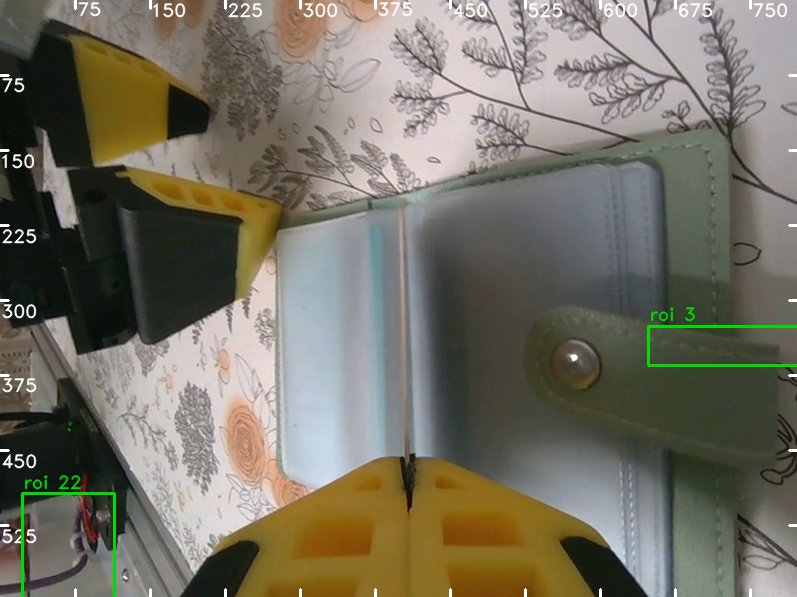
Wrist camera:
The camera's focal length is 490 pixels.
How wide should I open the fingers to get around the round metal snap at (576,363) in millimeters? approximately 11 mm
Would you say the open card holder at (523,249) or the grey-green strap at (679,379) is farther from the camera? the open card holder
